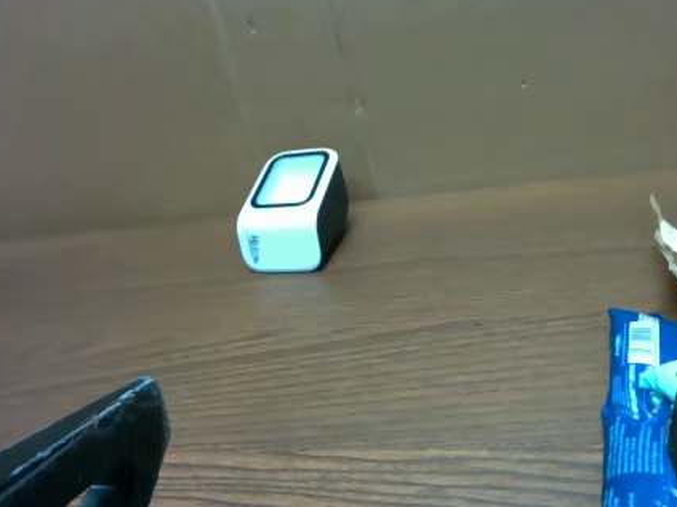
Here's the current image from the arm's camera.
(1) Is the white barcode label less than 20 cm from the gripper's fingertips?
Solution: No.
